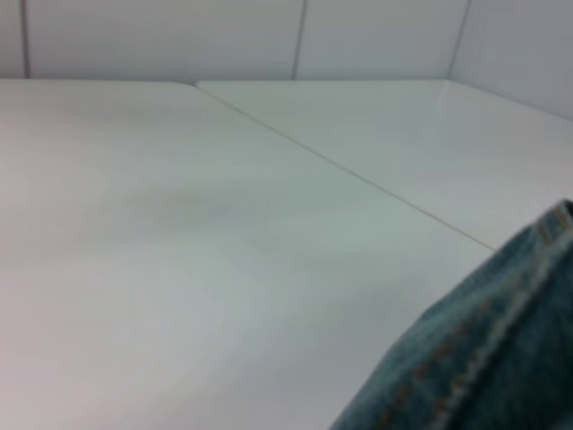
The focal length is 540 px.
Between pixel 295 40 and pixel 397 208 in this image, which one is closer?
pixel 397 208

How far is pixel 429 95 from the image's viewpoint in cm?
93.3

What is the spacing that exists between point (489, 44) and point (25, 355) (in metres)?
0.98

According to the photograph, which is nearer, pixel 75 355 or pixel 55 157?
pixel 75 355

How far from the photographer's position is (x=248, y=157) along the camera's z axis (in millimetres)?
514

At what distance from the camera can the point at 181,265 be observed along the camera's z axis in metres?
0.32

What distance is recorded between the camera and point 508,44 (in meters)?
0.98

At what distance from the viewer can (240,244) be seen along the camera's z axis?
35.8 centimetres

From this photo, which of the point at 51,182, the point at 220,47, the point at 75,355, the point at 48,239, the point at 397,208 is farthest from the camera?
the point at 220,47

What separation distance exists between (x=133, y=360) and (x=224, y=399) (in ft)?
0.15

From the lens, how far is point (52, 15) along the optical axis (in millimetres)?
611

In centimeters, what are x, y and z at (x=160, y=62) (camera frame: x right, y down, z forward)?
(-17.1, -20.1, 71.1)

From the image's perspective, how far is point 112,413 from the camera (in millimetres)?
217

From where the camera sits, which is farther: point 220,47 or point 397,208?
point 220,47

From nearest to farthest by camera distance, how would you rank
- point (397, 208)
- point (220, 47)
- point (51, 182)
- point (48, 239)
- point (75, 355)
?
point (75, 355) → point (48, 239) → point (51, 182) → point (397, 208) → point (220, 47)

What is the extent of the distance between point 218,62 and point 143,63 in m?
0.11

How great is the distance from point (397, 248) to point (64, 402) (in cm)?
24.6

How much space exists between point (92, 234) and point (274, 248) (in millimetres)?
114

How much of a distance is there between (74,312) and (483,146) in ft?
1.88

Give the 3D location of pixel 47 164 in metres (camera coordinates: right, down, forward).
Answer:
(-0.187, -0.040, 0.419)

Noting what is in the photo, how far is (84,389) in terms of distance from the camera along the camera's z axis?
226 mm

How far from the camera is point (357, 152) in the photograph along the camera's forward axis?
0.58 m

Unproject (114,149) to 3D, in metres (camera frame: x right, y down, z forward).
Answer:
(-0.154, -0.058, 0.471)
